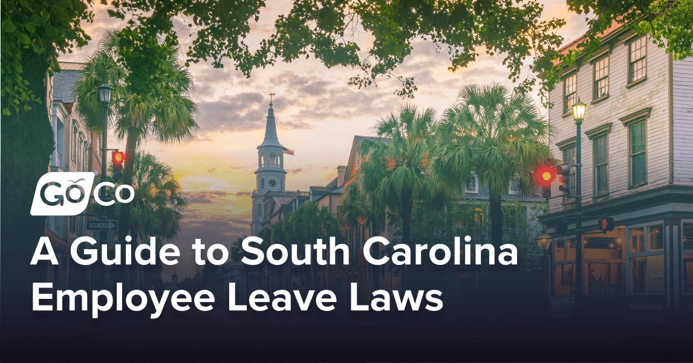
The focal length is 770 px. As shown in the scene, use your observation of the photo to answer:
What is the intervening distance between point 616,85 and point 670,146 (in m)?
4.04

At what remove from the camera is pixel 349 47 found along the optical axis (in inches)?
653

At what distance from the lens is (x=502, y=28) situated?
16.1 metres

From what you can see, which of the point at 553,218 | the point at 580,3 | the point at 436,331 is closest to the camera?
the point at 580,3

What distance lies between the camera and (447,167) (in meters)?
30.8

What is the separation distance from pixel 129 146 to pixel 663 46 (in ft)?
67.4

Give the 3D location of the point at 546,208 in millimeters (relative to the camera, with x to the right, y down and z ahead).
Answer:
(12294, 1650, 47094)

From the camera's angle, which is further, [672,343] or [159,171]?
[159,171]

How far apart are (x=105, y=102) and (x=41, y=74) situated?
429 inches

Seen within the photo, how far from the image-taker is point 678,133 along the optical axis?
82.4ft

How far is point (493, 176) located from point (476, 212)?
21.2 meters

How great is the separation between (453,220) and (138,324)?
30376mm

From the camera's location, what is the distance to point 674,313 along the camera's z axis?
24.4m

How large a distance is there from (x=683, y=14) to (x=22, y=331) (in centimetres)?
1383

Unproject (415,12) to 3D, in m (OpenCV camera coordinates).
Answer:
(1.46, -3.56, 16.17)

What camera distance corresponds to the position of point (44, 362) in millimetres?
12664

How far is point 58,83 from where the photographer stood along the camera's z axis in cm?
5109

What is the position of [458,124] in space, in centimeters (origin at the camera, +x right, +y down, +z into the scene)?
(470, -238, 3234)

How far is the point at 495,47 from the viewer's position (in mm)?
16281

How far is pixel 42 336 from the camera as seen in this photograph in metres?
14.1

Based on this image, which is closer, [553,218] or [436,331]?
[436,331]

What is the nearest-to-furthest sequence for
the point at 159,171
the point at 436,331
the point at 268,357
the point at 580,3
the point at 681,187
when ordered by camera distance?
the point at 268,357, the point at 580,3, the point at 436,331, the point at 681,187, the point at 159,171

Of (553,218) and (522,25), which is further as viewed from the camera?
(553,218)
